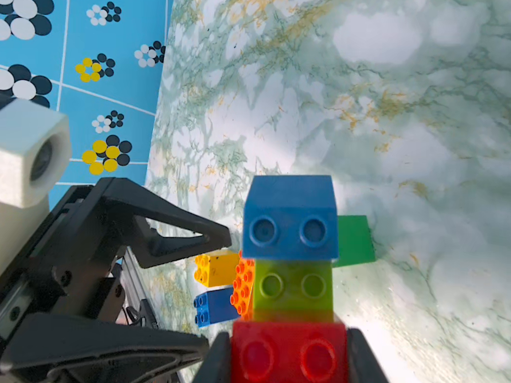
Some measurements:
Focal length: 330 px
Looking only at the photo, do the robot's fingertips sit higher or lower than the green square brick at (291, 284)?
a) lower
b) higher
a) lower
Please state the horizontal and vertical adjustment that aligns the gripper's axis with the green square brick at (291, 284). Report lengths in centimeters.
0.4 cm to the right, 1.0 cm up
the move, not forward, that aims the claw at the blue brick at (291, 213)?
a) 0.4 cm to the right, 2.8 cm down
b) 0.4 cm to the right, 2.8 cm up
b) 0.4 cm to the right, 2.8 cm up
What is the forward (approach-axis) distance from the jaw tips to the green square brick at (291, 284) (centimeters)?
1.4 cm
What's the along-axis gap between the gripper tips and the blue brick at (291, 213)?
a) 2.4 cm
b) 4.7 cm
a) 2.4 cm
